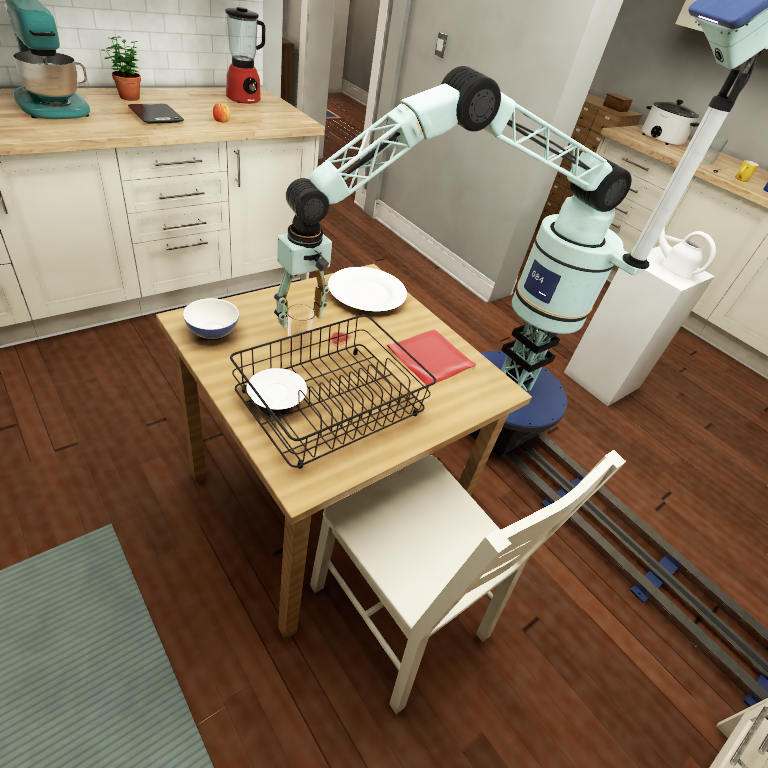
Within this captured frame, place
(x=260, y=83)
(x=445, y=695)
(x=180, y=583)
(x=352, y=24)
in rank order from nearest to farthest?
(x=445, y=695) → (x=180, y=583) → (x=260, y=83) → (x=352, y=24)

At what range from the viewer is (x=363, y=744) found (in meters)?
1.46

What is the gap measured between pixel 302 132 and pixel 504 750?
2555 mm

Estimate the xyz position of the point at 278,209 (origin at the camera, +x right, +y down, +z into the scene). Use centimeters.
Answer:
(-54.8, -90.7, 269.6)

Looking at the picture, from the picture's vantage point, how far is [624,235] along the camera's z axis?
3.56 metres

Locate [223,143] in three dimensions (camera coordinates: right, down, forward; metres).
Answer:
(-0.714, -1.069, 2.306)

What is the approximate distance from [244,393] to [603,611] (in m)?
1.50

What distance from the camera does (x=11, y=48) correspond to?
214.8 cm

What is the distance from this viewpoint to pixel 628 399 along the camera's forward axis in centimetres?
281.3

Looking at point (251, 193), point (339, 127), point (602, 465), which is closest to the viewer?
point (602, 465)

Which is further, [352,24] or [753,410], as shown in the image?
[352,24]

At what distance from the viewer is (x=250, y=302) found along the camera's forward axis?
1633 millimetres

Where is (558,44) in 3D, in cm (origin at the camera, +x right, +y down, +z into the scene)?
(82.6, -160.7, 245.4)

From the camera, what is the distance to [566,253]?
1.75 m

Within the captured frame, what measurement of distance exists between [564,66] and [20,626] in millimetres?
3089

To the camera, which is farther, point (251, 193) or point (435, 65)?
point (435, 65)

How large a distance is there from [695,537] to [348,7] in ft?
20.68

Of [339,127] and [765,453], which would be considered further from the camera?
[339,127]

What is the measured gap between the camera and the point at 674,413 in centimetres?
278.8

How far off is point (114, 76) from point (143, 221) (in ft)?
2.05

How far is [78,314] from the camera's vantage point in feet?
8.07

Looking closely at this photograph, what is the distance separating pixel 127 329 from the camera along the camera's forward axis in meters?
2.57

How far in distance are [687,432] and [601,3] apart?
2069mm
